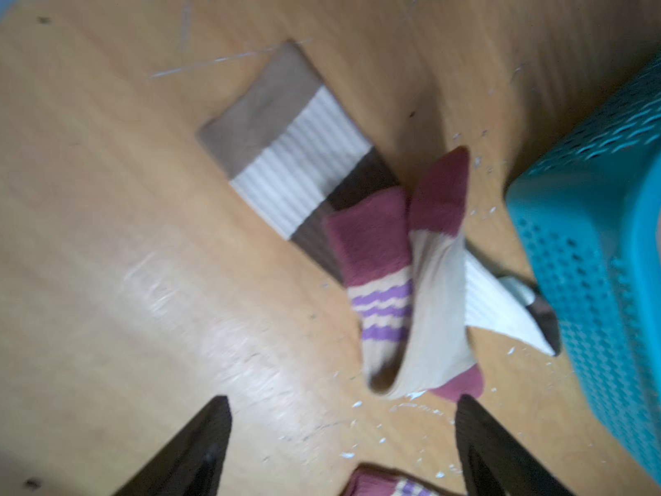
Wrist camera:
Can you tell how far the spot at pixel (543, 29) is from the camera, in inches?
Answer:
about 7.5 in
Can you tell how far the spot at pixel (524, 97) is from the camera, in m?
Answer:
about 0.198 m
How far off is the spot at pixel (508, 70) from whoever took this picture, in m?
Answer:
about 0.190 m
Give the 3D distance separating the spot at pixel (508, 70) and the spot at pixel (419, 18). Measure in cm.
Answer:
about 7.4 cm
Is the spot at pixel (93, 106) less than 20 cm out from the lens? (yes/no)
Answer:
yes
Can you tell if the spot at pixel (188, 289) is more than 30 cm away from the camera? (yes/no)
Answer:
no
